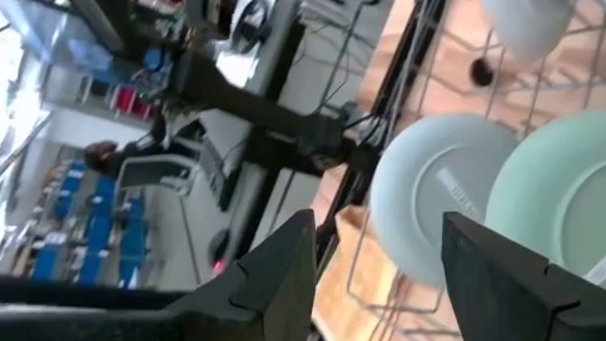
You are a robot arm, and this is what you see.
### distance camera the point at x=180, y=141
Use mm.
Approximately 3760 mm.

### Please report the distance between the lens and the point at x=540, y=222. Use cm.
Depth: 27 cm.

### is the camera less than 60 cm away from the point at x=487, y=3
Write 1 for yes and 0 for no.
1

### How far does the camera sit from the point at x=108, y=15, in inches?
18 in, roughly.

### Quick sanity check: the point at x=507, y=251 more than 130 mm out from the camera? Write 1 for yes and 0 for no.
0

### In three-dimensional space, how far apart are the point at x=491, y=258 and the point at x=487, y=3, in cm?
That's roughly 37 cm.

